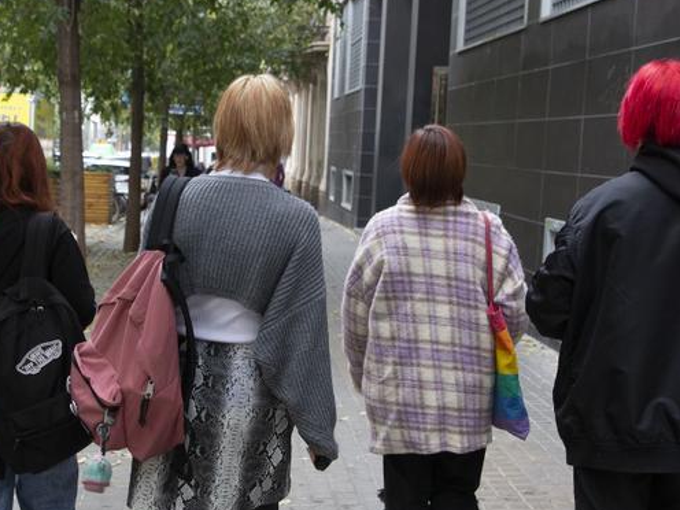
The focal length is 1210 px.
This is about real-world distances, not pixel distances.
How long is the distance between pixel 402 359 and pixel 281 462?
73cm

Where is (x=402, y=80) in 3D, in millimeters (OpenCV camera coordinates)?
(1211, -3475, 24550)

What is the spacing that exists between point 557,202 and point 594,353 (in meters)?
8.18

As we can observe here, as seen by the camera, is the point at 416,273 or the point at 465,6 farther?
the point at 465,6

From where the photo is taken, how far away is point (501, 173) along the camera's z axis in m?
14.0

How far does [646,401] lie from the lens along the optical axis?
3440 millimetres

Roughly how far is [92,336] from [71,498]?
2.50ft

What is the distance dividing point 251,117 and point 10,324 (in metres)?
0.94

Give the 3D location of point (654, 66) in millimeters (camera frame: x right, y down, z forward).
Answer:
(914, -551, 3694)

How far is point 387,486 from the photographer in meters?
4.35

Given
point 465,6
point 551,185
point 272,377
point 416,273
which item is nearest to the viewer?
point 272,377

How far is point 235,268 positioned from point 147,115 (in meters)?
28.3

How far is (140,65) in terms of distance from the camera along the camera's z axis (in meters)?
19.7

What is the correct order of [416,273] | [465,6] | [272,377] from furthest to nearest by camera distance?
[465,6] > [416,273] > [272,377]

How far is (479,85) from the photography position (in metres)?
15.4

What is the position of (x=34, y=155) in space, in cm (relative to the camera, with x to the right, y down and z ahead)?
(-95, -31, 372)

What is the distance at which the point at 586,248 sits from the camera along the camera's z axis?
11.5 feet

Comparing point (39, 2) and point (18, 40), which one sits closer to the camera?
point (39, 2)

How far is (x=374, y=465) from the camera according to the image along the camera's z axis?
7.16 m

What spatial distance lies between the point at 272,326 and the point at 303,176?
3850cm

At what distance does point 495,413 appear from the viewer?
421 centimetres

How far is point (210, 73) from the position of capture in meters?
21.7
